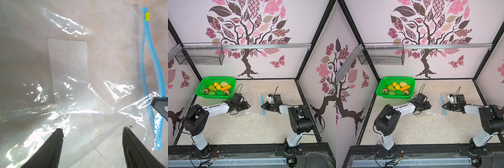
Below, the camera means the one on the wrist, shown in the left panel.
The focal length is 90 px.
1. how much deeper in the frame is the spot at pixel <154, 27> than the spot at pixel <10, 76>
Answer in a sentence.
With the spot at pixel <10, 76> set to zero depth, the spot at pixel <154, 27> sits at 0.124 metres.
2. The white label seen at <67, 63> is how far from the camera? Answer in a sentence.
The white label seen at <67, 63> lies at roughly 0.125 metres from the camera.
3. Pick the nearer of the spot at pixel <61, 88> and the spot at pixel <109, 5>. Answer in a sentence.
Looking at the spot at pixel <61, 88> and the spot at pixel <109, 5>, what sits nearer the lens is the spot at pixel <61, 88>.
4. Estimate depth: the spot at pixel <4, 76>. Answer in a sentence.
Measured from the camera, the spot at pixel <4, 76> is 0.097 metres away.
